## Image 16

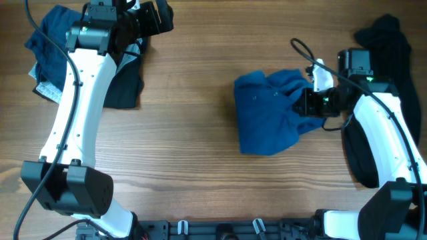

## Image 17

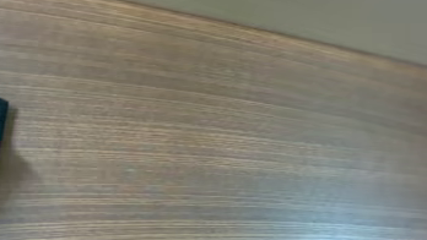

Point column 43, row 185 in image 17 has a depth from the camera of 13.6 in.
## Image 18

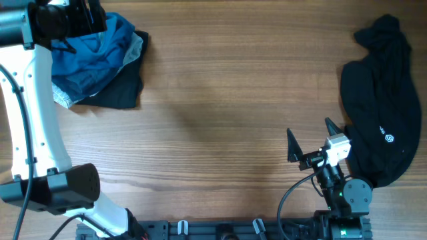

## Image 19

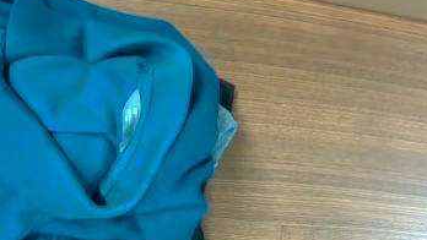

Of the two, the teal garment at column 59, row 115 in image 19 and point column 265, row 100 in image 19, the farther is point column 265, row 100 in image 19.
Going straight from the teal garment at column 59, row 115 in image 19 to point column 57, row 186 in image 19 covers 2.0 in.
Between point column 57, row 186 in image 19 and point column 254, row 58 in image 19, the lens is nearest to point column 57, row 186 in image 19.
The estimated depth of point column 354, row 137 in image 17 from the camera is 19.8 in.
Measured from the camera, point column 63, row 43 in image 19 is 12.2 in away.
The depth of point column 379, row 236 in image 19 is 17.7 in.
